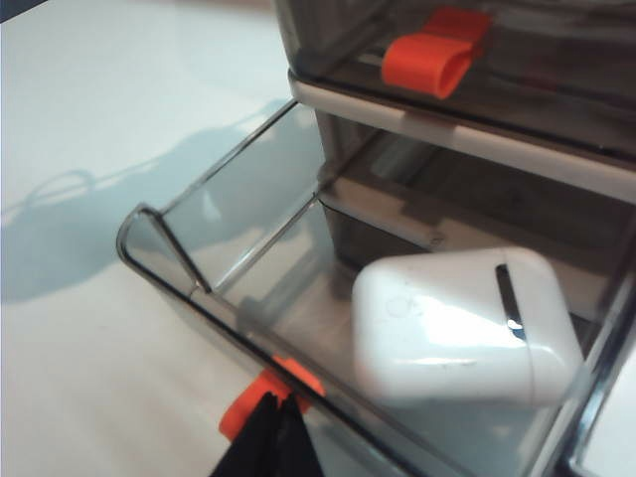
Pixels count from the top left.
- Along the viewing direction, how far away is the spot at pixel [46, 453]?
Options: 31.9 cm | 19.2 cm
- 19.2 cm
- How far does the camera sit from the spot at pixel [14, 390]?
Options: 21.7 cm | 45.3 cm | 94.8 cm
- 21.7 cm
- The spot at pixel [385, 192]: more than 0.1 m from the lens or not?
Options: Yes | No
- Yes
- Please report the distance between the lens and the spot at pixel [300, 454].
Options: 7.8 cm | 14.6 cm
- 7.8 cm
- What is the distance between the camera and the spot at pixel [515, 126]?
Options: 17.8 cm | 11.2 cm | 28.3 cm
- 11.2 cm
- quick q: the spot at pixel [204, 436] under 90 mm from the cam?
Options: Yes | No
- No
